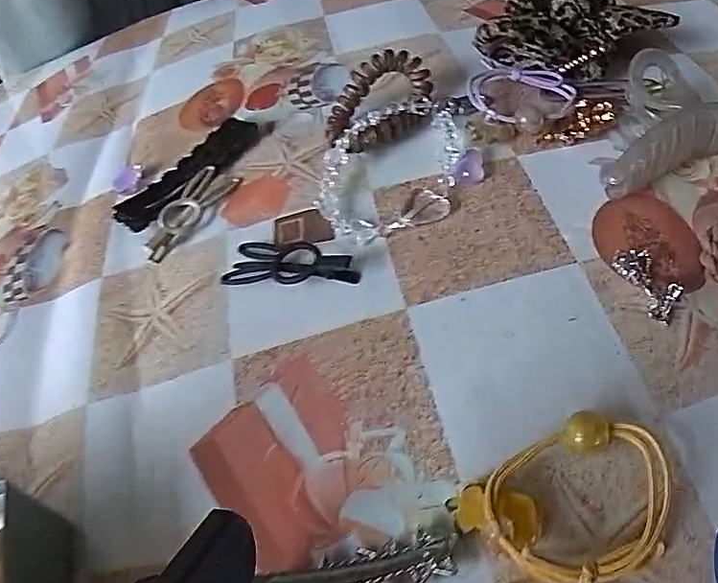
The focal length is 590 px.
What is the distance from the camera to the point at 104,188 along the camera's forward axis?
297mm

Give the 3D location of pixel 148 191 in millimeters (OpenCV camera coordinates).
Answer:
(-104, -49, 274)

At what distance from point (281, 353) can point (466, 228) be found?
0.273 ft

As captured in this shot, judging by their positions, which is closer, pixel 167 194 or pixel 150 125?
pixel 167 194

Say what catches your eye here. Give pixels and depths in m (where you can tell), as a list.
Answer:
- silver clip (361, 571): 0.148 m
- crystal bracelet (346, 182)
- brown spiral tie (382, 97)
- bead (576, 509): 0.147 m

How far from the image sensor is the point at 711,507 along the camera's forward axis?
13.7cm

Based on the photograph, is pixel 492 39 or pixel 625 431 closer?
pixel 625 431

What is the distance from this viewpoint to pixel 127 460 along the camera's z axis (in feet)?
0.620

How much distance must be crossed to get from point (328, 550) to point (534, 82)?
0.755 feet

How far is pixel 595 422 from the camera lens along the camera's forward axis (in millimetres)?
151

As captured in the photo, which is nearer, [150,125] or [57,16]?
[150,125]

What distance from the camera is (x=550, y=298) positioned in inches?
7.64

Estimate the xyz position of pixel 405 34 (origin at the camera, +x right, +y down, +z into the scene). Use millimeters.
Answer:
(22, -157, 338)

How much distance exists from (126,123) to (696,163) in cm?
31.7

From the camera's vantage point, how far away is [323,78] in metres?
0.317

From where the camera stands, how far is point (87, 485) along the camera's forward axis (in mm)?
186

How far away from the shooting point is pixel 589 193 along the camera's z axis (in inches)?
8.77

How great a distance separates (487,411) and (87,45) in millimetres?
517
